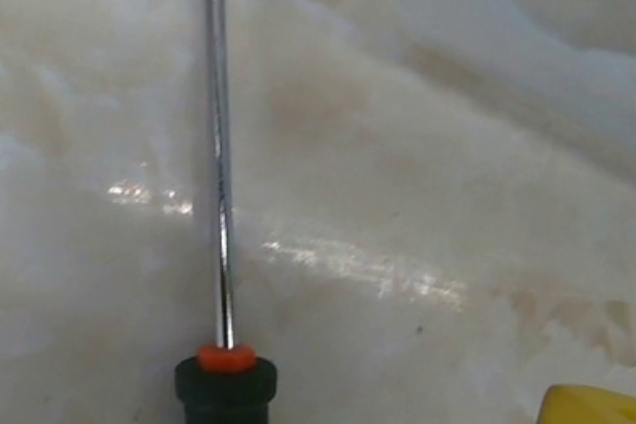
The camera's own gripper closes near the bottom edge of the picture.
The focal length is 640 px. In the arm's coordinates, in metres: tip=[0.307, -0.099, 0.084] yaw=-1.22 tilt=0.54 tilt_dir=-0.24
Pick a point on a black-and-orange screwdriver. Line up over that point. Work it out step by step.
Black-and-orange screwdriver: at (225, 385)
Going straight down, the gripper lands at: (151, 311)
Error right in the image: about 0.013 m
Error up in the image: about -0.014 m
Image right, in the arm's axes = (cos(yaw), sin(yaw)) = (cos(-1.22), sin(-1.22)) = (0.344, -0.939)
Image up, in the arm's axes = (-sin(yaw), cos(yaw)) = (0.939, 0.344)
Move = error right * image right + error up * image up = 0.013 * (0.344, -0.939) + (-0.014) * (0.939, 0.344) = (-0.009, -0.017) m
New position = tip + move = (0.307, -0.099) + (-0.009, -0.017) = (0.298, -0.116) m
Distance to move = sqrt((-0.009)^2 + (-0.017)^2) = 0.019 m
Already lined up (within 0.02 m)? 0.019 < 0.02, so yes
